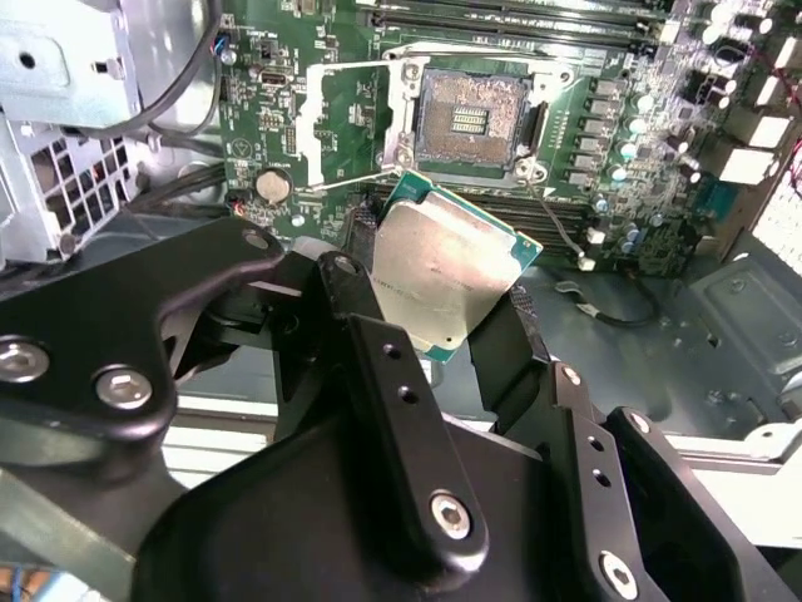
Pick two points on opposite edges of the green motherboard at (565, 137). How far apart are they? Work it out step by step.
Physical size ≈ 30.2 cm
Endpoints: (224, 137), (781, 137)
Size in pixels = 781 - 224 = 557 px
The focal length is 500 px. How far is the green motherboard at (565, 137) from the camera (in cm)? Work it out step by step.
Distance = focal length * physical size / size in pixels = 500 * 30.2 / 557 = 27.1 cm
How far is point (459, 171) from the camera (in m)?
0.298
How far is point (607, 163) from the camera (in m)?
0.294
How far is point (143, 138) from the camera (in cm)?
30.3
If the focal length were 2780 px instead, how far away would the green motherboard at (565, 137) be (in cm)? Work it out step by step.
Distance = focal length * physical size / size in pixels = 2780 * 30.2 / 557 = 150.7 cm
